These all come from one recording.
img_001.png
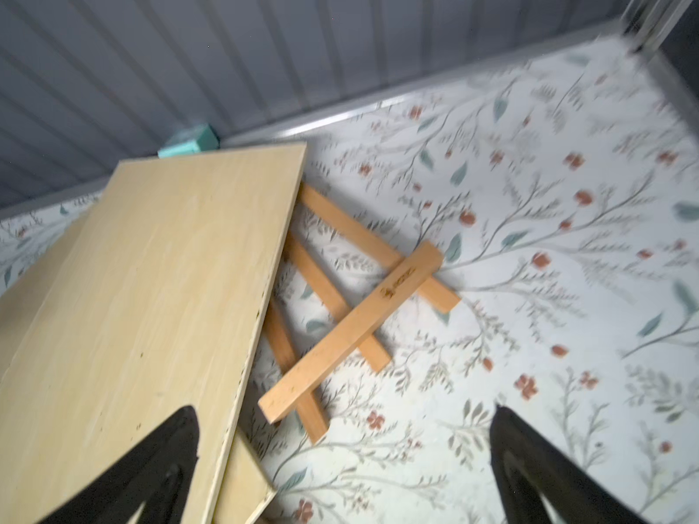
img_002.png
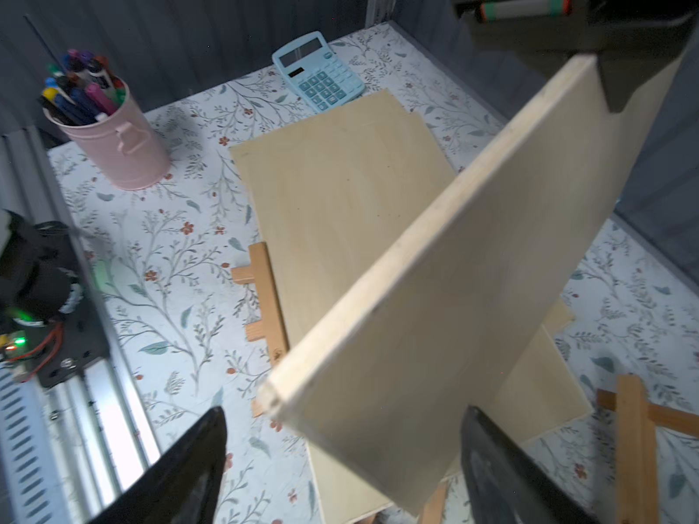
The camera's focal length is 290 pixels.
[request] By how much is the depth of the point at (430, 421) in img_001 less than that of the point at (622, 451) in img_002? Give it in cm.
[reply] 6.1 cm
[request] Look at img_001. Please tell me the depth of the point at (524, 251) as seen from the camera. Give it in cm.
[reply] 28.0 cm
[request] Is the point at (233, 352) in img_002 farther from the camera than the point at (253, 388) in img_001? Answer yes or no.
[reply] Yes
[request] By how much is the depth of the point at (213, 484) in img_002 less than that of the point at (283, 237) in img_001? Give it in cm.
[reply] 19.4 cm
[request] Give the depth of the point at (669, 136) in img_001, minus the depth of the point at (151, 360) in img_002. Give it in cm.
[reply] -6.9 cm
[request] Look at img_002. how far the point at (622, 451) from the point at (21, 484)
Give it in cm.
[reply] 61.8 cm
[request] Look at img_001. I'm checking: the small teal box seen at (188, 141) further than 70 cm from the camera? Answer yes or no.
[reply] No
